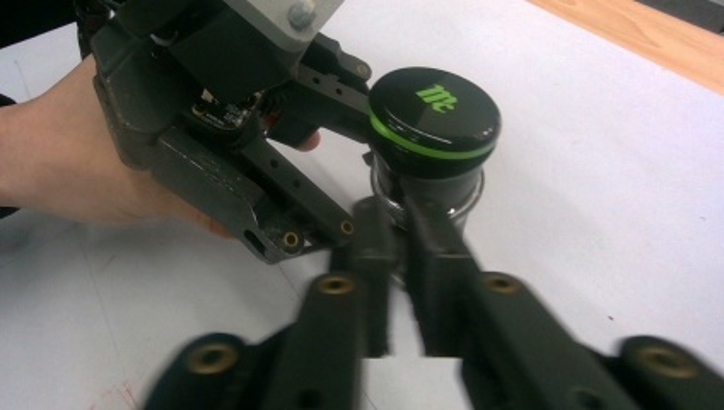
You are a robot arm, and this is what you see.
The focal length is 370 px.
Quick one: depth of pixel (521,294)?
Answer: Its depth is about 6.6 cm.
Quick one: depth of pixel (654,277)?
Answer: Its depth is about 18.9 cm.
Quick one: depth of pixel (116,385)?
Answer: Its depth is about 18.1 cm.
